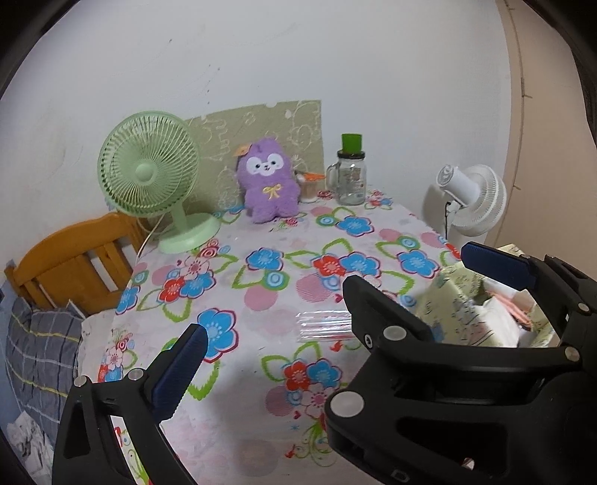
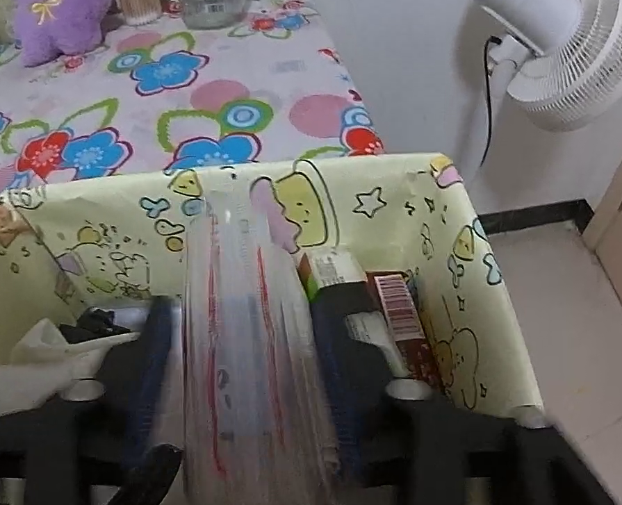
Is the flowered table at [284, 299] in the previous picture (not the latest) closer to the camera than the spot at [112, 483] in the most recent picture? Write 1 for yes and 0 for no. 0
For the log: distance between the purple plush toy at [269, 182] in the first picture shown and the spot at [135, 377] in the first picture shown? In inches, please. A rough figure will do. 20 inches
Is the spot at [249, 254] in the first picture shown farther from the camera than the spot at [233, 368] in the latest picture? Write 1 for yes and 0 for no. 1
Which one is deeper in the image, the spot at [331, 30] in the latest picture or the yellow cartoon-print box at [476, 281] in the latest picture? The spot at [331, 30] in the latest picture
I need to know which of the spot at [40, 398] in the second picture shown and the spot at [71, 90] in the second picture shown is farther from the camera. The spot at [71, 90] in the second picture shown
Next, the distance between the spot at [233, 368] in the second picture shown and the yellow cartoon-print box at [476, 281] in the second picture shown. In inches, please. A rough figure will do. 3 inches
